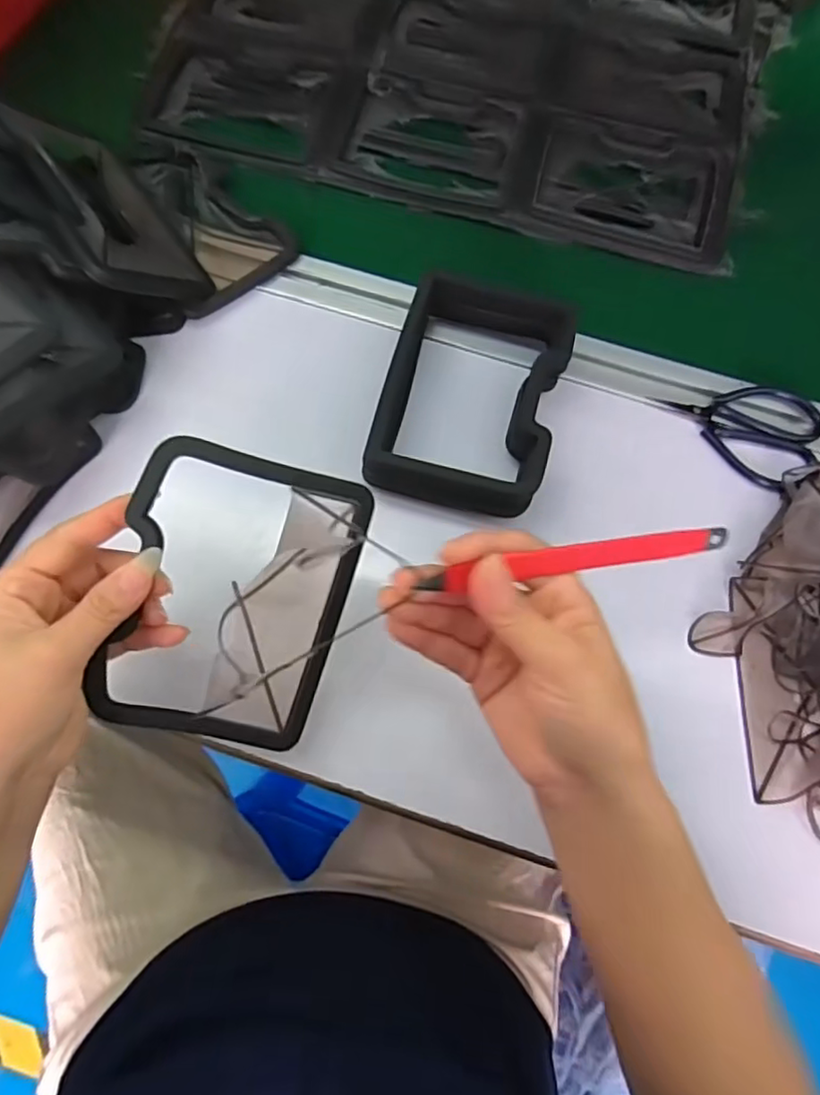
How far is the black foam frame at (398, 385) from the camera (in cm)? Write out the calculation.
Edges: (499, 289), (445, 508)
Actual size across the line of sight: about 14.6 cm
Size in the image = sqrt((499 - 445)^2 + (508 - 289)^2) = 226 px
Focal length: about 620 px
Depth = focal length * actual size / size in the image = 620 * 14.6 / 226 = 40.1 cm
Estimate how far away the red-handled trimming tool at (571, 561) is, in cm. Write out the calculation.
Edges: (416, 585), (727, 534)
Actual size across the line of sight: about 13.5 cm
Size in the image = sqrt((727 - 416)^2 + (585 - 534)^2) = 315 px
Depth = focal length * actual size / size in the image = 620 * 13.5 / 315 = 26.6 cm
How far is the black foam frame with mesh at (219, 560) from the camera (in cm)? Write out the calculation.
Edges: (264, 459), (187, 732)
Actual size across the line of sight: about 13.9 cm
Size in the image = sqrt((264 - 187)^2 + (732 - 459)^2) = 284 px
Depth = focal length * actual size / size in the image = 620 * 13.9 / 284 = 30.3 cm
